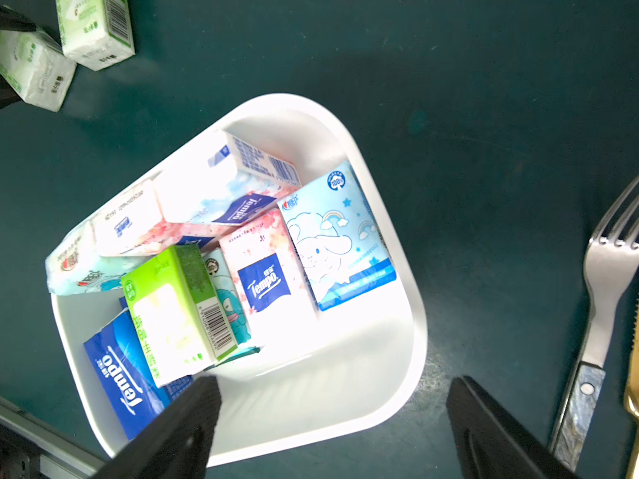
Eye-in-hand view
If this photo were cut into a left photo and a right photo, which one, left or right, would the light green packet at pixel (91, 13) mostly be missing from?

Right

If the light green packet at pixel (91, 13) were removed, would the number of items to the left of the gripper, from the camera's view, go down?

Yes

